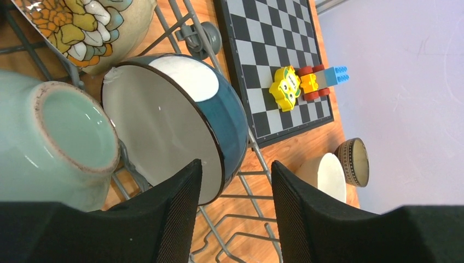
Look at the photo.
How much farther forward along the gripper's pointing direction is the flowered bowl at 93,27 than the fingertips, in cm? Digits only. 4.7
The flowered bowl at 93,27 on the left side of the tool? Yes.
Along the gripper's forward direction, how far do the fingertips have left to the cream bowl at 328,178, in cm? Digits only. 13.6
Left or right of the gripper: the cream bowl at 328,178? right
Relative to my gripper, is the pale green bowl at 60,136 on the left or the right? left
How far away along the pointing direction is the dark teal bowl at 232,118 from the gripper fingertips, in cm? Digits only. 2.0
